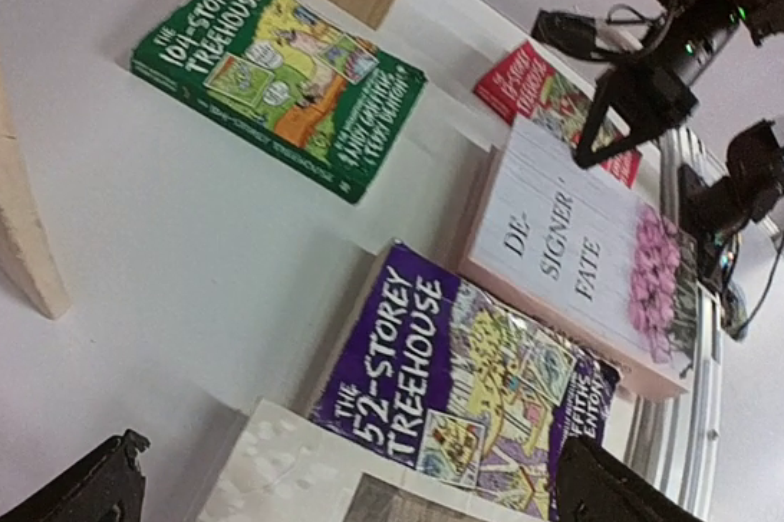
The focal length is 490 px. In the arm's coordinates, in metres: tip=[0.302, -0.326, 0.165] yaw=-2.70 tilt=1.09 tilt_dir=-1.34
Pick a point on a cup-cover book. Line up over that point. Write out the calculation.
Cup-cover book: at (296, 494)
Where the gripper would land: (250, 492)
Error right in the picture ≈ 0.021 m
Error up in the picture ≈ 0.001 m
Picture right, in the arm's axes = (cos(yaw), sin(yaw)) = (cos(-2.70), sin(-2.70)) = (-0.904, -0.427)
Picture up, in the arm's axes = (-sin(yaw), cos(yaw)) = (0.427, -0.904)
Move = error right × picture right + error up × picture up = 0.021 × (-0.904, -0.427) + 0.001 × (0.427, -0.904) = (-0.019, -0.010) m
New position = tip + move = (0.302, -0.326) + (-0.019, -0.010) = (0.283, -0.336) m
Distance to move = √((-0.019)² + (-0.010)²) = 0.021 m
Lined up already (within 0.02 m)? 0.021 ≥ 0.02, so no
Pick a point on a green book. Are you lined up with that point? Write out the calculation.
Green book: at (282, 78)
Where the gripper would land: (250, 492)
Error right in the picture ≈ -0.006 m (as if seen from straight overhead; perspective puts the point's pixel right of the landing spot)
Error up in the picture ≈ 0.270 m
Picture right, in the arm's axes = (cos(yaw), sin(yaw)) = (cos(-2.70), sin(-2.70)) = (-0.904, -0.427)
Picture up, in the arm's axes = (-sin(yaw), cos(yaw)) = (0.427, -0.904)
Move = error right × picture right + error up × picture up = -0.006 × (-0.904, -0.427) + 0.270 × (0.427, -0.904) = (0.121, -0.242) m
New position = tip + move = (0.302, -0.326) + (0.121, -0.242) = (0.423, -0.568) m
Distance to move = √(0.121² + (-0.242)²) = 0.271 m
Lined up (within 0.02 m)? 0.271 ≥ 0.02, so no
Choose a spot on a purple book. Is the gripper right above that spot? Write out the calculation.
Purple book: at (467, 373)
Where the gripper would land: (250, 492)
Error right in the picture ≈ 0.126 m
Error up in the picture ≈ 0.074 m
Picture right, in the arm's axes = (cos(yaw), sin(yaw)) = (cos(-2.70), sin(-2.70)) = (-0.904, -0.427)
Picture up, in the arm's axes = (-sin(yaw), cos(yaw)) = (0.427, -0.904)
Move = error right × picture right + error up × picture up = 0.126 × (-0.904, -0.427) + 0.074 × (0.427, -0.904) = (-0.082, -0.121) m
New position = tip + move = (0.302, -0.326) + (-0.082, -0.121) = (0.220, -0.447) m
Distance to move = √((-0.082)² + (-0.121)²) = 0.146 m
Lined up (within 0.02 m)? 0.146 ≥ 0.02, so no
